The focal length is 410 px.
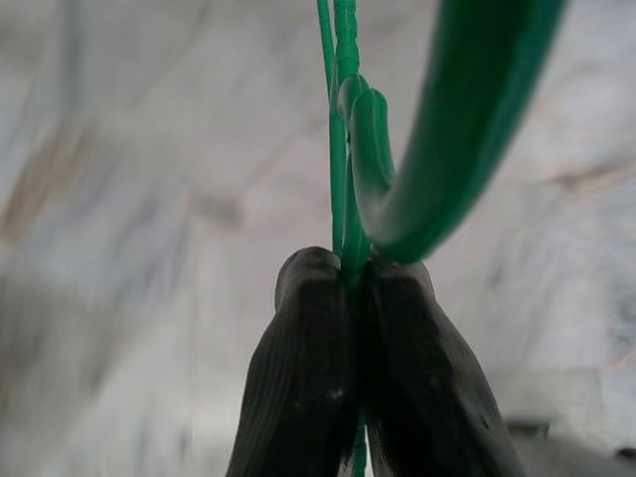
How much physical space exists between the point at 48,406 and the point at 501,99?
97.3 centimetres

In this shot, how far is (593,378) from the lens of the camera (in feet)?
2.083

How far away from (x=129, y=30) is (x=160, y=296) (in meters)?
0.607

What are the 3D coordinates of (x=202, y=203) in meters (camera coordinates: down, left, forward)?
(-0.067, 0.236, 0.795)

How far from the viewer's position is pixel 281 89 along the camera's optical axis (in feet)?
2.715

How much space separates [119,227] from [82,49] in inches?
17.05

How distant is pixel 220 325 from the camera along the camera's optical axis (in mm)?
725

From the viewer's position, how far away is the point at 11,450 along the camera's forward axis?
2.550 feet

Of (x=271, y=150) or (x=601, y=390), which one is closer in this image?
(x=601, y=390)

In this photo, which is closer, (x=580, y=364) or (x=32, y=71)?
(x=580, y=364)

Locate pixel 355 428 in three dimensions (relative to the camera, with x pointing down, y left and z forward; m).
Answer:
(0.029, -0.005, 0.060)

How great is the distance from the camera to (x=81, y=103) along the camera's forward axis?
0.866m

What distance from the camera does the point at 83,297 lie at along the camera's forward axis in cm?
79.4

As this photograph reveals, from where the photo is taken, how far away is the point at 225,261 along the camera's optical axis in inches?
29.82

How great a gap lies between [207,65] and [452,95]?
34.91 inches

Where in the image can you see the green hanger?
[417,149]

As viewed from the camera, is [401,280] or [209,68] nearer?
[401,280]

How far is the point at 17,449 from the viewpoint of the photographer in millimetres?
776
